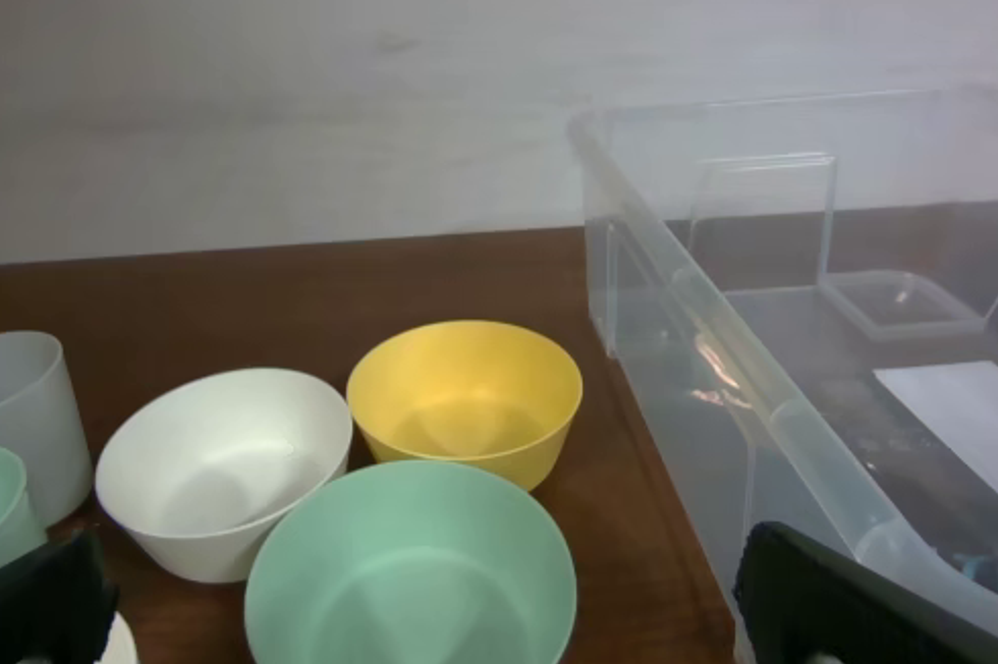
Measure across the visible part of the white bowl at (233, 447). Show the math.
True span ≈ 11.6 cm
Edge pixels: (142, 546), (303, 372)
Apparent span = sqrt((303 - 142)^2 + (546 - 372)^2) = 237 px
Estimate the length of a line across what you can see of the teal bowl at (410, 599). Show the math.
True span ≈ 11.9 cm
Edge pixels: (251, 576), (573, 576)
Apparent span = 573 - 251 = 322 px
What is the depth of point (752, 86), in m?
0.56
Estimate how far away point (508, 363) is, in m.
0.39
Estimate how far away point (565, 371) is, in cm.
34.9
